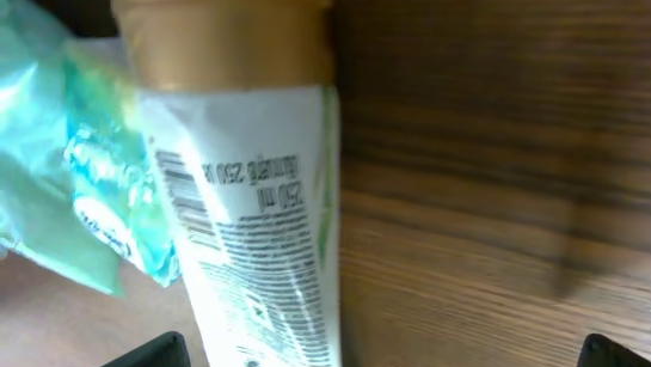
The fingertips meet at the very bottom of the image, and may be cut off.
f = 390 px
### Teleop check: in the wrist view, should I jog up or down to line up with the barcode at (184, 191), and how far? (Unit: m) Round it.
0.04 metres up

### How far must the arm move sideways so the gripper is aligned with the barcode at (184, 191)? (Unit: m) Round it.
0.04 metres to the left

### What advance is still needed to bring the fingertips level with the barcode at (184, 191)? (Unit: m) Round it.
0.01 metres

